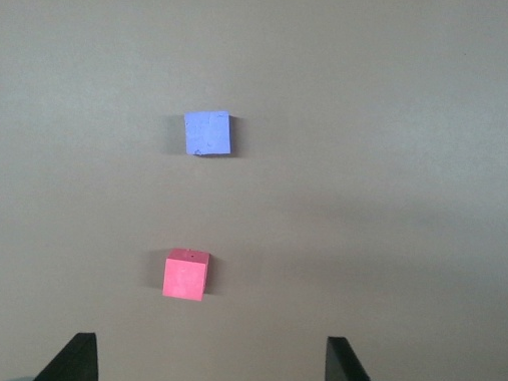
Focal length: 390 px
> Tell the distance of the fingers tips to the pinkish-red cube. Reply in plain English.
Straight-line range from the fingertips to the pinkish-red cube: 42.1 cm.
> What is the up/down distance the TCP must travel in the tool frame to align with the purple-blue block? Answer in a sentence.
In the eye-in-hand camera, the up/down gap between the gripper's aim and the purple-blue block is 14.6 cm up.
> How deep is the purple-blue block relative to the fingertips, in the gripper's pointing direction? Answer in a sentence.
The fingertips would draw even with the purple-blue block after a forward move of 39.6 cm.
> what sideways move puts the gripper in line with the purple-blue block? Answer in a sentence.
With respect to the gripper tips, the lateral displacement of the purple-blue block is 3.1 cm to the left.
